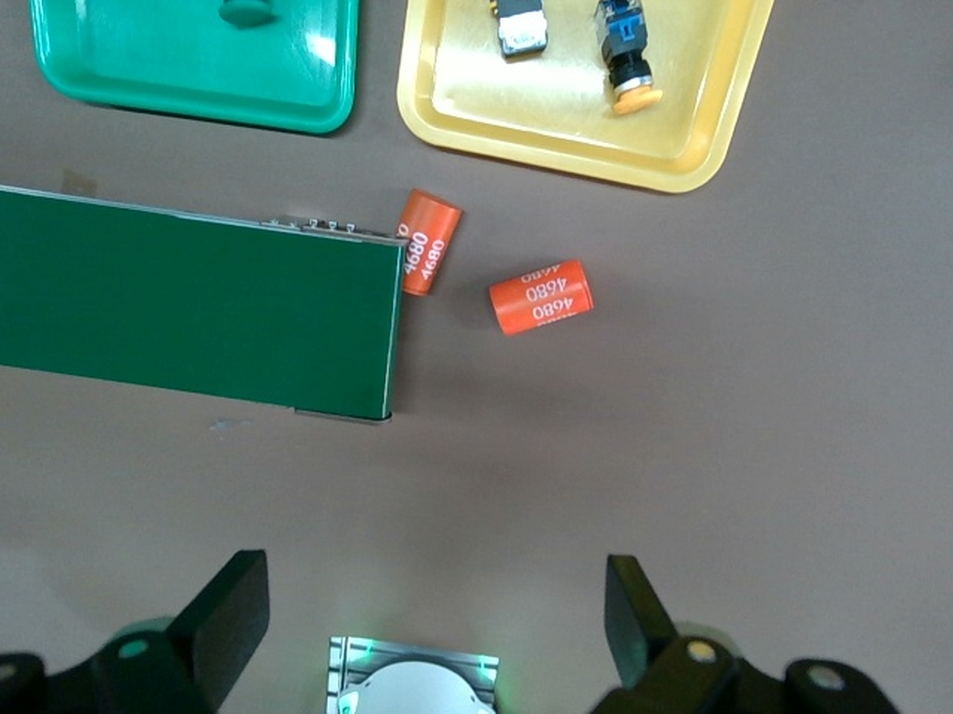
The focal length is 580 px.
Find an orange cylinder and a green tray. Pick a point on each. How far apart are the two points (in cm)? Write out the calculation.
Orange cylinder: at (538, 298), depth ≈ 48.8 cm
Green tray: at (157, 55), depth ≈ 47.0 cm
Offset across the image ≈ 37.2 cm
Depth offset = 48.8 − 47.0 = 1.8 cm
Straight-line distance = √(offset across the image² + depth offset²) = √(37.2² + 1.8²) = 37.2 cm
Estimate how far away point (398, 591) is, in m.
0.640
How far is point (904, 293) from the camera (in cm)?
50.9
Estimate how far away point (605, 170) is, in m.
0.467
